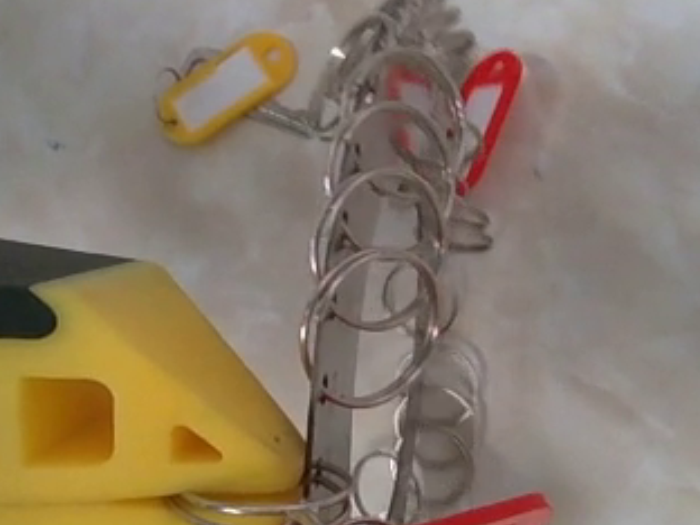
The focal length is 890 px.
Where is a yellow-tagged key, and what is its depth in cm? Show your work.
Location: (254, 68)
Endpoints: (165, 128), (293, 45)
Size in the image = √((293 - 165)² + (128 - 45)²) = 153 px
Actual size ≈ 4.9 cm
Distance = focal length × actual size / size in the image = 890 × 4.9 / 153 = 28.5 cm
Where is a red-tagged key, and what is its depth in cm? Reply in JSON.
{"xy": [490, 90], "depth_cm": 26.0}
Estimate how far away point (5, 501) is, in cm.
9.9
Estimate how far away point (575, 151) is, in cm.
25.3
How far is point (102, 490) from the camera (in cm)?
10.2
